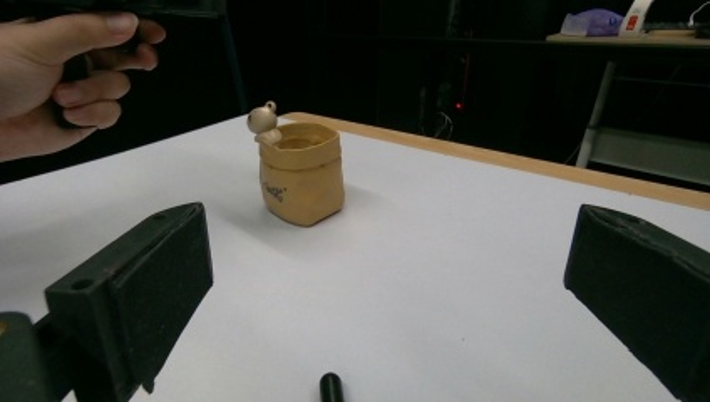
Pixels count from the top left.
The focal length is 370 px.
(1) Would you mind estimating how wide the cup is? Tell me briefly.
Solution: The physical width of the cup comes out to 7.5 cm.
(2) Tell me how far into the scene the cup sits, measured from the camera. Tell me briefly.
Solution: The distance from the camera to the cup is 31.3 cm.
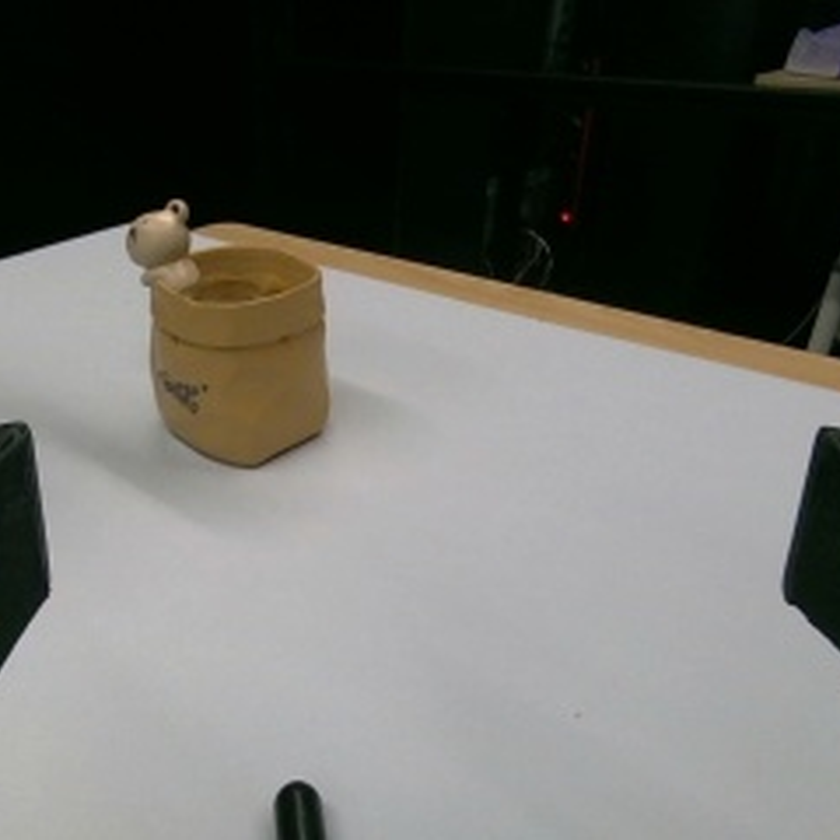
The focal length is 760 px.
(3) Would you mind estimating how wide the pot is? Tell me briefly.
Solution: The physical width of the pot comes out to 7.4 cm.
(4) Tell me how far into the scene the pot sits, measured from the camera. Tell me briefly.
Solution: The distance from the camera to the pot is 30.7 cm.
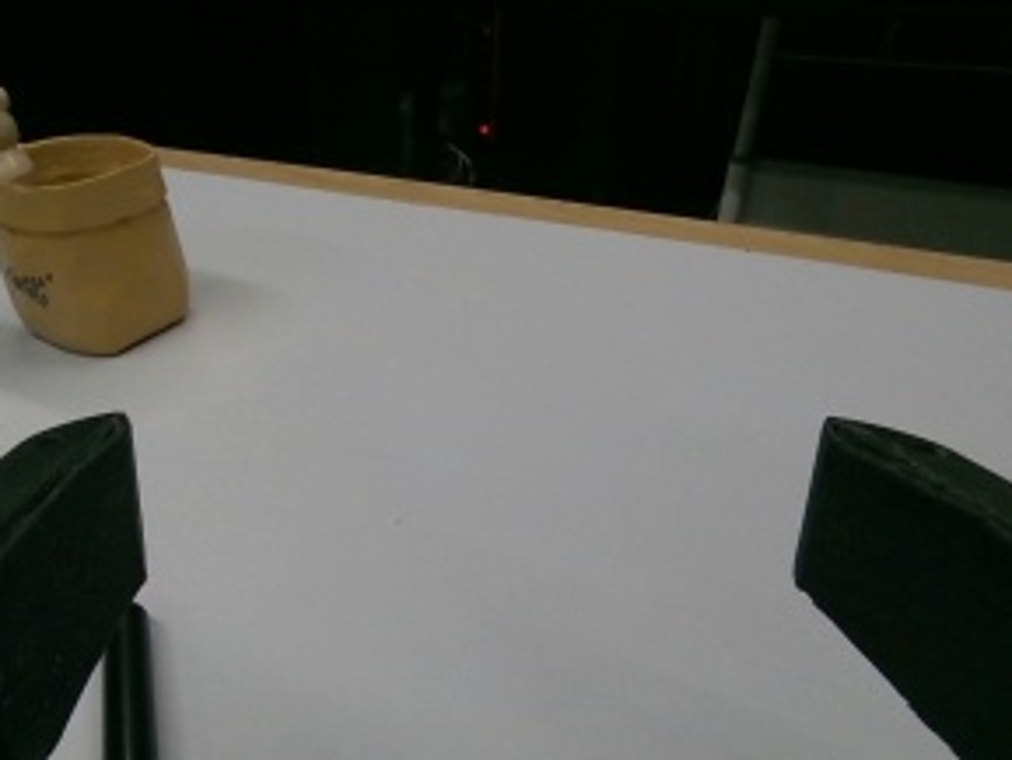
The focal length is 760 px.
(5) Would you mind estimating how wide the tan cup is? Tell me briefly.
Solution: The physical width of the tan cup comes out to 7.4 cm.
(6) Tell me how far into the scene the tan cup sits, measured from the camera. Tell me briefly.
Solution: The distance from the camera to the tan cup is 30.7 cm.
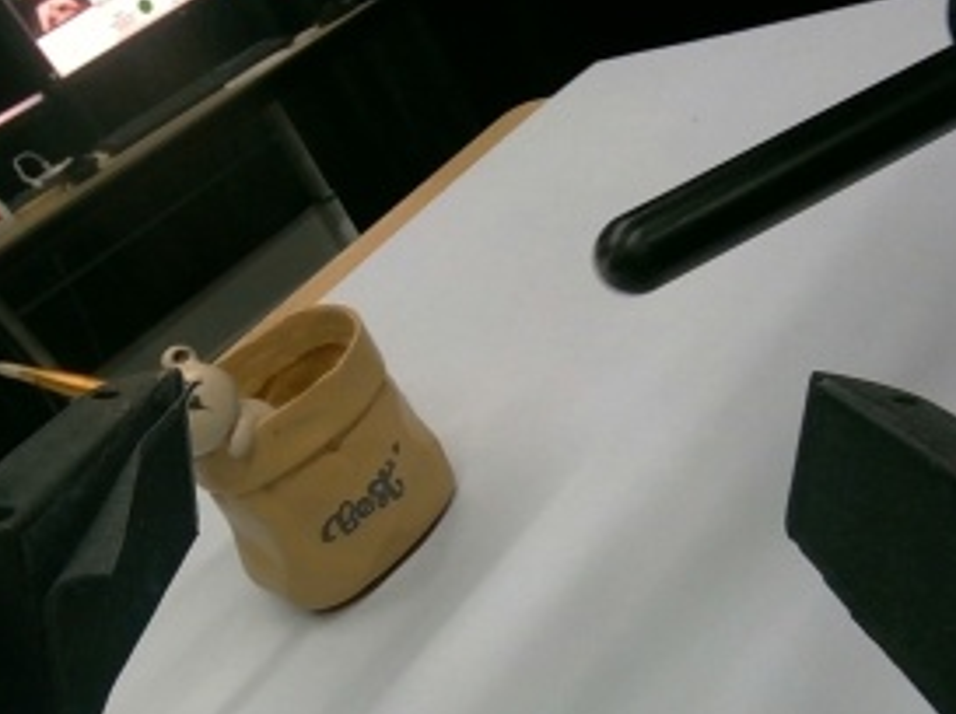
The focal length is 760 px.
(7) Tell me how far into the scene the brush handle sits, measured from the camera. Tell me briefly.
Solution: The distance from the camera to the brush handle is 11.0 cm.
